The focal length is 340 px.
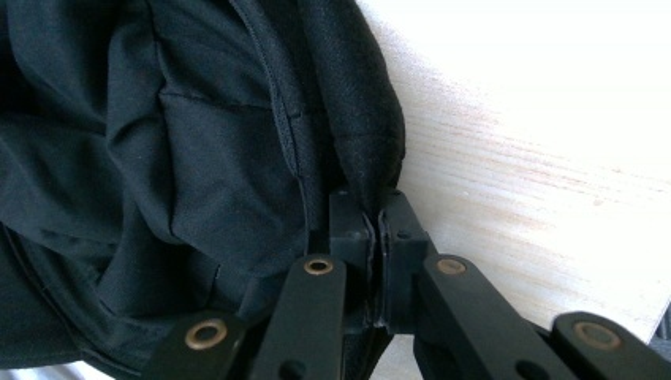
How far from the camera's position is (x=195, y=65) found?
143mm

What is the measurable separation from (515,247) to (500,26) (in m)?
0.08

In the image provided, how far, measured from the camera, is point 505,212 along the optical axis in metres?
0.12

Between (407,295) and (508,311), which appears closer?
(508,311)

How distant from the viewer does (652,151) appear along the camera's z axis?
0.11 metres

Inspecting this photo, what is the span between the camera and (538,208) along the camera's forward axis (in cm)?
12.0

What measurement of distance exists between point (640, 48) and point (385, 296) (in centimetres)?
10.7

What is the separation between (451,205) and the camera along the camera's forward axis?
0.13 meters

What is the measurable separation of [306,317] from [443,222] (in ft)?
0.29

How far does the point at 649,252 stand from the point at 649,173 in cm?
2.6

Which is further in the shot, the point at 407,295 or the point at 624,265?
the point at 624,265

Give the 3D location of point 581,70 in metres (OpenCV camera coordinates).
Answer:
(0.079, -0.039, 0.109)

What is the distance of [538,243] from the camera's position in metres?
0.12

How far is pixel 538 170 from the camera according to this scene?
11.8 centimetres

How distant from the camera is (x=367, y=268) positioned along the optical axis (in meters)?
0.08

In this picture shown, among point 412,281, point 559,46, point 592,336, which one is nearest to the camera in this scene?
point 592,336

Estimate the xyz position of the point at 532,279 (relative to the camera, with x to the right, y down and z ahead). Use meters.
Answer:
(0.072, 0.032, 0.124)

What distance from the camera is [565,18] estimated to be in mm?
108

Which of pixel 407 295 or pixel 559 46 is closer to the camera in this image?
pixel 407 295

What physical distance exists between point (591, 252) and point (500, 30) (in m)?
0.08

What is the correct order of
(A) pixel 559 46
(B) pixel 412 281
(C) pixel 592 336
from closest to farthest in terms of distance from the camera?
1. (C) pixel 592 336
2. (B) pixel 412 281
3. (A) pixel 559 46

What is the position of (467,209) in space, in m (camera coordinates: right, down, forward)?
(0.050, 0.007, 0.128)

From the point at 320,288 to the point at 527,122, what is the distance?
9.5cm
